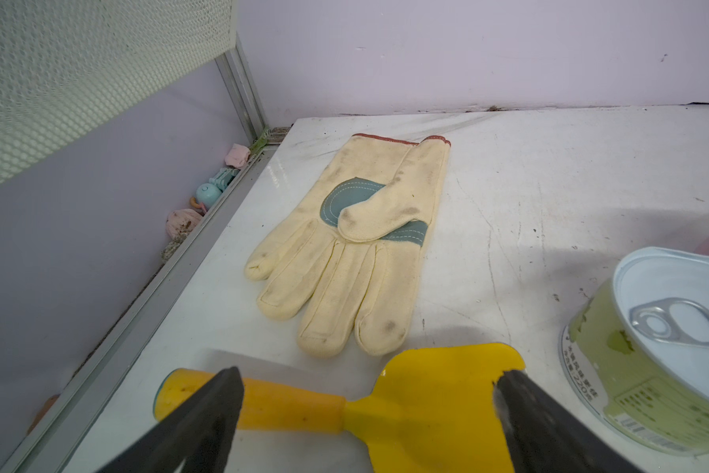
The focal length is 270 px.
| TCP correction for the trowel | 3.3cm right, 5.7cm down |
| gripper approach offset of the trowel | 3.4cm |
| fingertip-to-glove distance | 13.5cm |
